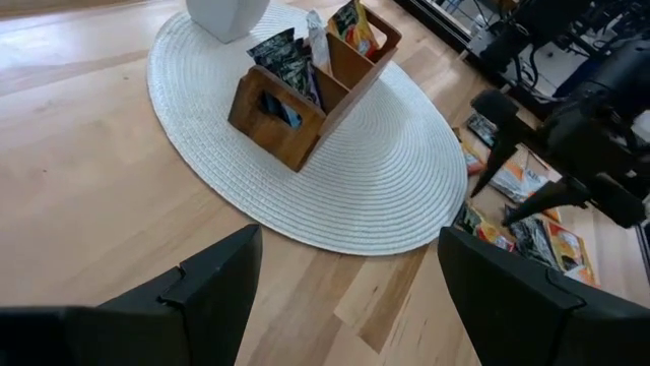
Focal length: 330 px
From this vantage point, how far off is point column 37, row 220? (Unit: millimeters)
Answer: 191 millimeters, roughly.
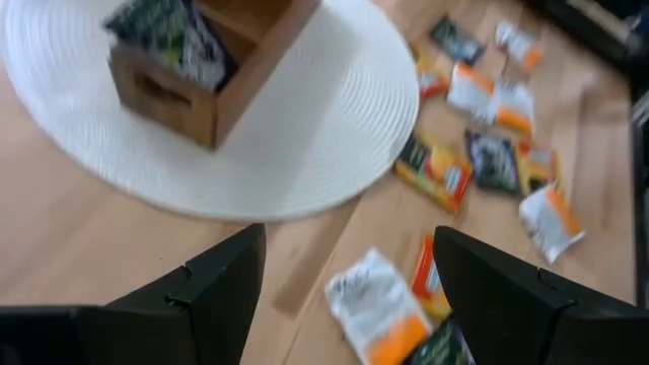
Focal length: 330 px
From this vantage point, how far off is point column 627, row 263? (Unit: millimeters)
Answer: 368 millimeters, roughly.
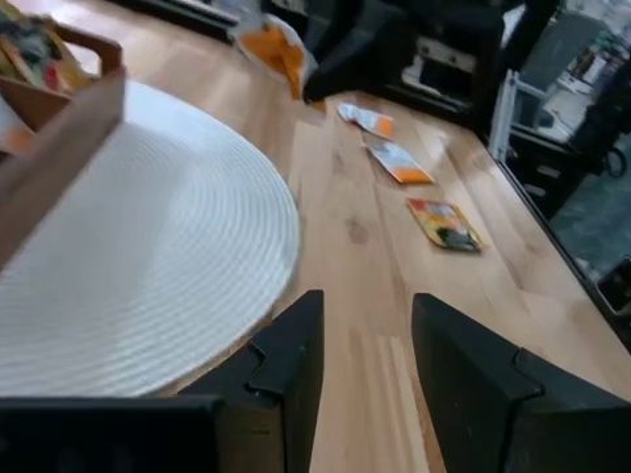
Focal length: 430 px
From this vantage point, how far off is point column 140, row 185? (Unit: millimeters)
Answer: 321 millimeters, roughly.
